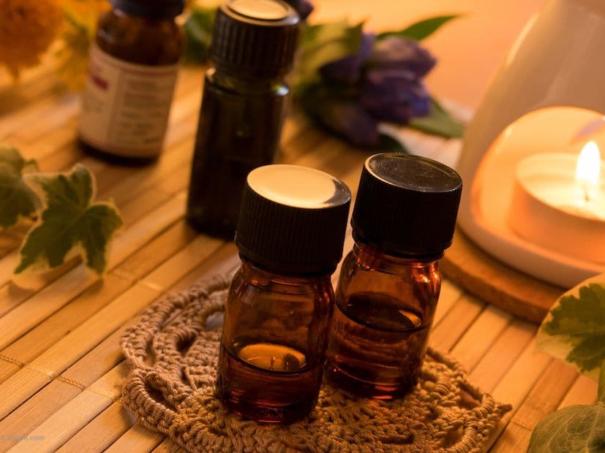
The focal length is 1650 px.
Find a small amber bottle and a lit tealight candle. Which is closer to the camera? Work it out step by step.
Small amber bottle: at (282, 293), depth ≈ 36.4 cm
Lit tealight candle: at (581, 204), depth ≈ 45.4 cm
Depths: 36.4 < 45.4
Answer: small amber bottle
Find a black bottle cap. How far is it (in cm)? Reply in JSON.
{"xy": [292, 220], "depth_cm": 35.2}
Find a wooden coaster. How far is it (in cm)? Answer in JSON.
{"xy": [546, 295], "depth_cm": 44.6}
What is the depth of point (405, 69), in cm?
51.3
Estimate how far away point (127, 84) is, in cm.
46.0
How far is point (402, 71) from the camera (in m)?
0.51
